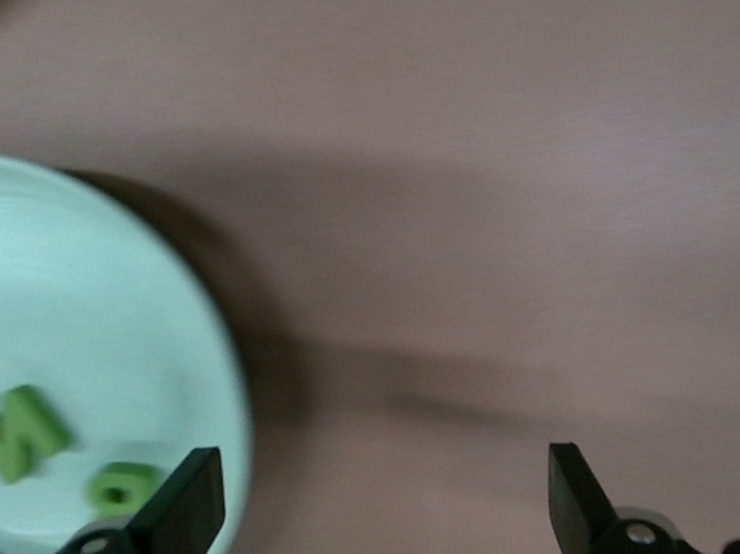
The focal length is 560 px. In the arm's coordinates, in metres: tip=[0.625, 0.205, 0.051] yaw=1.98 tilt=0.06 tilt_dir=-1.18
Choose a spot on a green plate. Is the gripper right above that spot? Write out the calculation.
Green plate: at (85, 310)
Going straight down, the gripper lands at: (402, 387)
Offset right in the picture ≈ -0.124 m
Offset up in the picture ≈ 0.032 m
Picture right, in the arm's axes = (cos(yaw), sin(yaw)) = (cos(1.98), sin(1.98)) = (-0.398, 0.917)
Picture up, in the arm's axes = (-sin(yaw), cos(yaw)) = (-0.917, -0.398)
Move = offset right × picture right + offset up × picture up = -0.124 × (-0.398, 0.917) + 0.032 × (-0.917, -0.398) = (0.020, -0.126) m
Goal = tip + move = (0.625, 0.205) + (0.020, -0.126) = (0.645, 0.079) m
Length of the move = √(0.020² + (-0.126)²) = 0.128 m
Lined up (within 0.02 m)? 0.128 ≥ 0.02, so no
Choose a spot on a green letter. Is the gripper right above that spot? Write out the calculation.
Green letter: at (123, 486)
Going straight down, the gripper lands at: (402, 387)
Offset right in the picture ≈ -0.110 m
Offset up in the picture ≈ -0.038 m
Picture right, in the arm's axes = (cos(yaw), sin(yaw)) = (cos(1.98), sin(1.98)) = (-0.398, 0.917)
Picture up, in the arm's axes = (-sin(yaw), cos(yaw)) = (-0.917, -0.398)
Move = offset right × picture right + offset up × picture up = -0.110 × (-0.398, 0.917) + (-0.038) × (-0.917, -0.398) = (0.079, -0.086) m
Goal = tip + move = (0.625, 0.205) + (0.079, -0.086) = (0.704, 0.119) m
Length of the move = √(0.079² + (-0.086)²) = 0.117 m
Lined up (within 0.02 m)? 0.117 ≥ 0.02, so no
